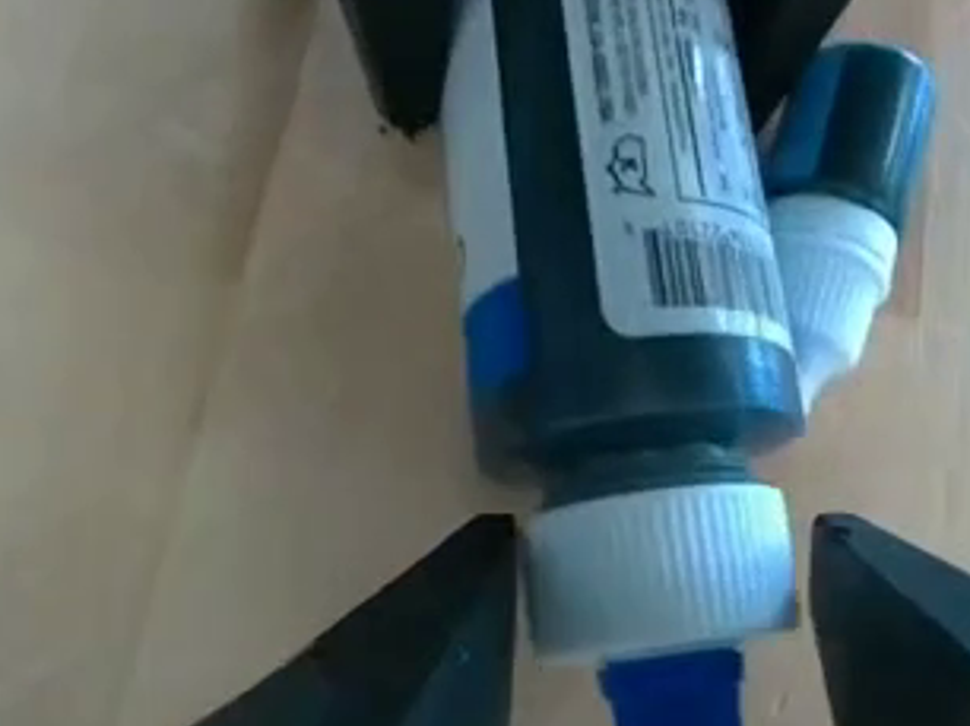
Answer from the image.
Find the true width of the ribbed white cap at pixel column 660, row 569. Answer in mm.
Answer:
14 mm
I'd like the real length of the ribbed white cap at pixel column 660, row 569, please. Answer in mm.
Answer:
24 mm
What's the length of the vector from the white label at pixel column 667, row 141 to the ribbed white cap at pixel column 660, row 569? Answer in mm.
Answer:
40 mm
